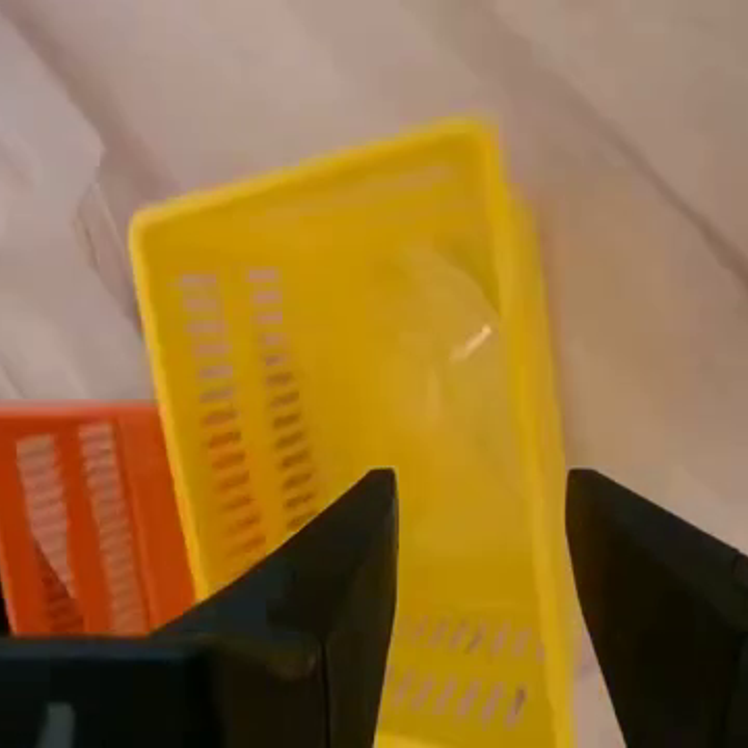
Prompt: Is the target, the yellow basket @ (352, 354), left or right of where the fingers are?
Response: left

Prompt: how far ahead along the gripper direction is the yellow basket @ (352, 354)
(Unit: inches) Roughly is fine.
Response: 5 inches

